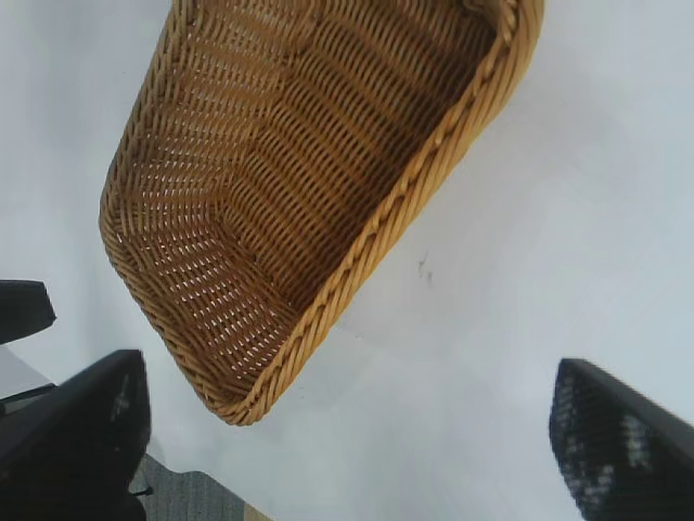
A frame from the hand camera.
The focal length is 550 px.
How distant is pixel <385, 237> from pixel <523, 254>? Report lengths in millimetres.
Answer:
They're about 92 mm apart.
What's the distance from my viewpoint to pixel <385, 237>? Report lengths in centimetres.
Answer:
Close to 24.3 cm.
